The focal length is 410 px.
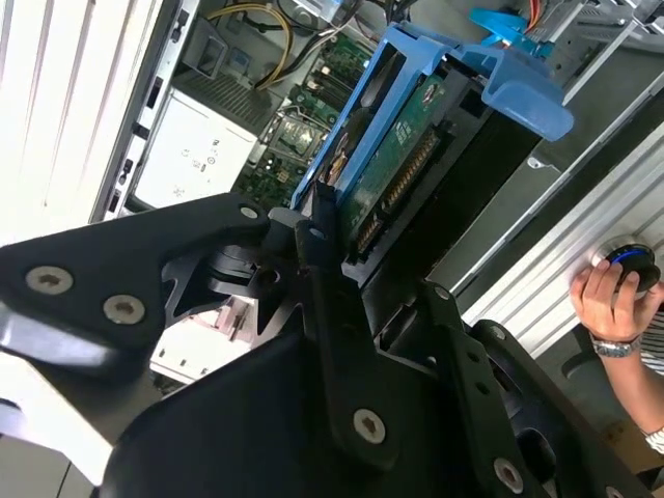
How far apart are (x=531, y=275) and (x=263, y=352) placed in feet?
1.98

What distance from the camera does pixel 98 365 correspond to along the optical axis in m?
0.06

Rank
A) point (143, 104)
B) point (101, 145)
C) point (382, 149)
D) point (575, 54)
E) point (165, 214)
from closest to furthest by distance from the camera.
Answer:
point (165, 214) → point (382, 149) → point (143, 104) → point (575, 54) → point (101, 145)

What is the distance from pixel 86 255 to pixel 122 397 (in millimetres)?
26

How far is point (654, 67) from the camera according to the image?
12.91 inches

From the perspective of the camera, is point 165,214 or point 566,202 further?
point 566,202

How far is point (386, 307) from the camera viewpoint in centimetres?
13.1

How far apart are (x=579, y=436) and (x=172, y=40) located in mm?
335

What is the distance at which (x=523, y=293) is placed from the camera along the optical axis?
613 mm

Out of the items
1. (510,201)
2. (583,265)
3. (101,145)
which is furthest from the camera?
(583,265)

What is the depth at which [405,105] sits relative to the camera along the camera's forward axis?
0.14 meters

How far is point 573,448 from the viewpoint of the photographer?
8.7 cm

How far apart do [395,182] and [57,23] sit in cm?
51.9

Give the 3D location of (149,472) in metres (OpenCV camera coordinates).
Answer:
(-0.023, 0.029, 0.052)

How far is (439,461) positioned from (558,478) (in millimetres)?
34

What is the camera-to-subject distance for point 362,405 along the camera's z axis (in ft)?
0.22

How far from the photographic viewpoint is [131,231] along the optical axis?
84mm

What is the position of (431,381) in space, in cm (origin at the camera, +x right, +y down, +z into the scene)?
(2.2, 2.9, 8.9)

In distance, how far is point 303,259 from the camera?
104mm

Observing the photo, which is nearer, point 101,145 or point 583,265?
point 101,145

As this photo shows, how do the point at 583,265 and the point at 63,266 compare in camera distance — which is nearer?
the point at 63,266

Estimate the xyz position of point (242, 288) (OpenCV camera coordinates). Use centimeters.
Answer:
(-2.3, 1.1, 10.8)

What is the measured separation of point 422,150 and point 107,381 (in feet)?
0.31
